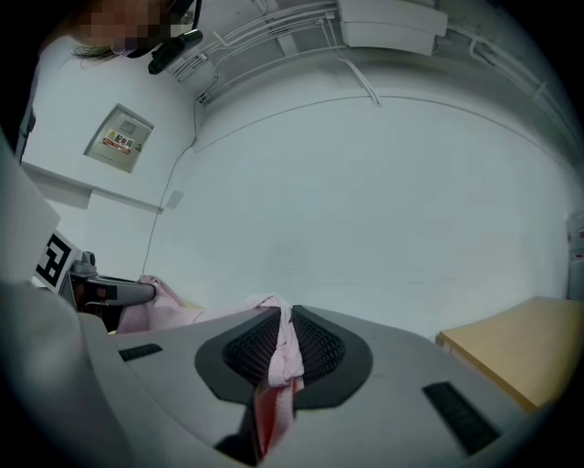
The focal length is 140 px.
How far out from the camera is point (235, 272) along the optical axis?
2.291 feet

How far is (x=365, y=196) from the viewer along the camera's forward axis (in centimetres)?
52.8

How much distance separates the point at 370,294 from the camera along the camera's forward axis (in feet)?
1.54

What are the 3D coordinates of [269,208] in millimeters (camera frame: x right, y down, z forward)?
(-107, -134, 681)

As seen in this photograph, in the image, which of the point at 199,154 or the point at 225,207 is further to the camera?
the point at 199,154

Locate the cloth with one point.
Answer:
[281, 352]

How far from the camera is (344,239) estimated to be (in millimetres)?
539

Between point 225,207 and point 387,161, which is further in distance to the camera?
point 225,207

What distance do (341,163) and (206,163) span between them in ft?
3.34

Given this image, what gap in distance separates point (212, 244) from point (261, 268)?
382 mm

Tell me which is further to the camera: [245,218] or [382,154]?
[245,218]

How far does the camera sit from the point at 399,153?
1.595 feet

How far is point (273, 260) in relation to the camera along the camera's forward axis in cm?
63.8

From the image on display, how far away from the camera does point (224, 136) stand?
0.92 m

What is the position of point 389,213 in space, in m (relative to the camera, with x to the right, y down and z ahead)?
(0.402, -0.089, 0.485)

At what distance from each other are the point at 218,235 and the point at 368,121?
3.532 ft

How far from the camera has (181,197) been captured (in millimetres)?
988

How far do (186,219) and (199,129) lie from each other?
108.0 cm
